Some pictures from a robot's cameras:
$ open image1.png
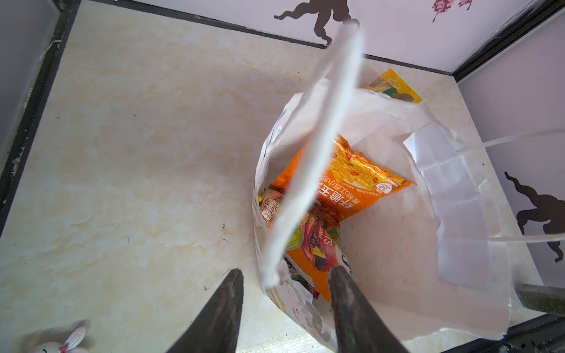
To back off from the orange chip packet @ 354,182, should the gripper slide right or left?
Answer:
left
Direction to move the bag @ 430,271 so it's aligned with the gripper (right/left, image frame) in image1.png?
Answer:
left
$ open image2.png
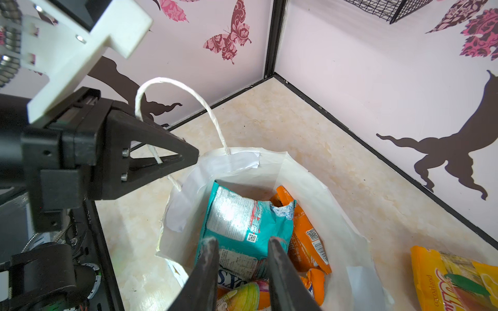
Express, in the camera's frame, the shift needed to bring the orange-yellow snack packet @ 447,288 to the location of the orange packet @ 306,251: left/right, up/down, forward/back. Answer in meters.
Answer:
0.247 to the left, 0.075 up and 0.028 back
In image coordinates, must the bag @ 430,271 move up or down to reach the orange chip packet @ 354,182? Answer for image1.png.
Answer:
up
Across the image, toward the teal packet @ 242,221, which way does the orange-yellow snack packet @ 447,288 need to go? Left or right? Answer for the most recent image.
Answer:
left
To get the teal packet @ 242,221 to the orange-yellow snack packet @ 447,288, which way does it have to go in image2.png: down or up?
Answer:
down
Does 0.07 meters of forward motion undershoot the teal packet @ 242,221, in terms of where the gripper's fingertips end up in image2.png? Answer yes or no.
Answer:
Yes
